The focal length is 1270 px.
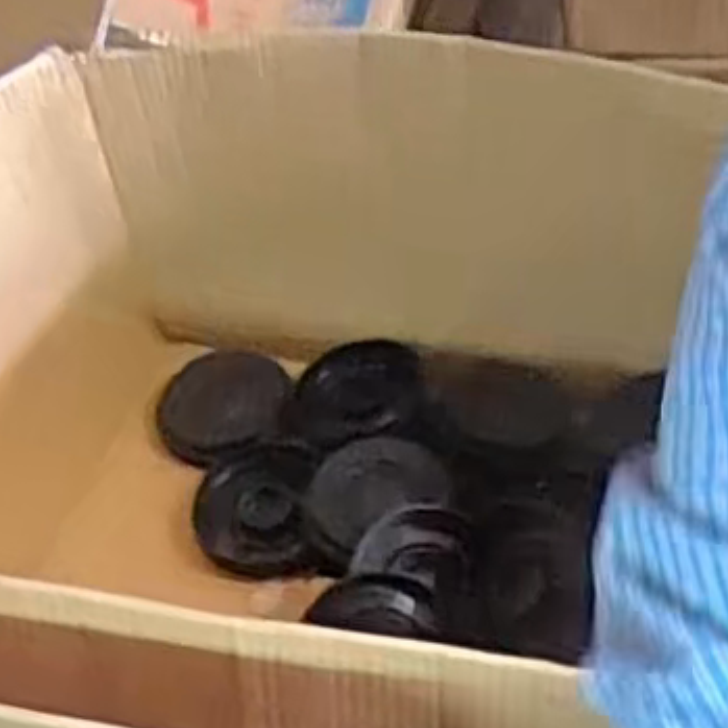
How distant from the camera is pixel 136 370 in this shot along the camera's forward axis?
114.2 centimetres

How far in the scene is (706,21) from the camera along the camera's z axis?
1432 mm

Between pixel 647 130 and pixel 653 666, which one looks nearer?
pixel 653 666

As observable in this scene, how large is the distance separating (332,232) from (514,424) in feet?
0.813

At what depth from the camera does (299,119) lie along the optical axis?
104.6cm

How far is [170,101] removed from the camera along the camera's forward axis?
1021 mm

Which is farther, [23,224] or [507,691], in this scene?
[23,224]

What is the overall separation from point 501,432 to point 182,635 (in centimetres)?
46.5

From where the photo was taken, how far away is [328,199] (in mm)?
1124

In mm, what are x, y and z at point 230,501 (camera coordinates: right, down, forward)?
(-112, 117, 1097)

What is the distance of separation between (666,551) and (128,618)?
1.405ft

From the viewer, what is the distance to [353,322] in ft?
4.090

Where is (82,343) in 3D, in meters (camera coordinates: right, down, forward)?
(-0.236, -0.018, 1.100)

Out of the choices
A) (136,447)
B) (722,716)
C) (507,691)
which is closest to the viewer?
(722,716)

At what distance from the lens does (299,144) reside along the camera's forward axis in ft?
3.506

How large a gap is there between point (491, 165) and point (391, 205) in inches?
4.08

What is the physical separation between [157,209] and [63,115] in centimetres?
13.2

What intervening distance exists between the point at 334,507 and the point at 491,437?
0.143m

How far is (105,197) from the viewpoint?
3.574ft

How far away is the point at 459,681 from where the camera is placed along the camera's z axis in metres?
0.627

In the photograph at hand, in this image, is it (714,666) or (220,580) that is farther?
(220,580)

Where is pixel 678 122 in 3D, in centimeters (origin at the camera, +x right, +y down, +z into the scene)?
(24.9, -19.1, 98.5)

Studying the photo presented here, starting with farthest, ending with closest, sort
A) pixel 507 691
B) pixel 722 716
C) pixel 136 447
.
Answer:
pixel 136 447
pixel 507 691
pixel 722 716
